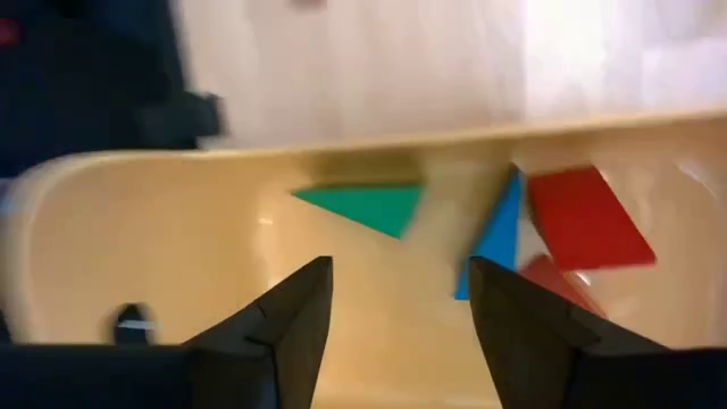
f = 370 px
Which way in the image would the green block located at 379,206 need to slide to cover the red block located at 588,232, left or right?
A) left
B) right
B
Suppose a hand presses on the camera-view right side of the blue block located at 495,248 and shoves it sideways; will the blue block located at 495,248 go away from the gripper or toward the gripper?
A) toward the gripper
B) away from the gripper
A
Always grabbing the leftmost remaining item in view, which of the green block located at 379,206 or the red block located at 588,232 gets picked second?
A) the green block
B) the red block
B
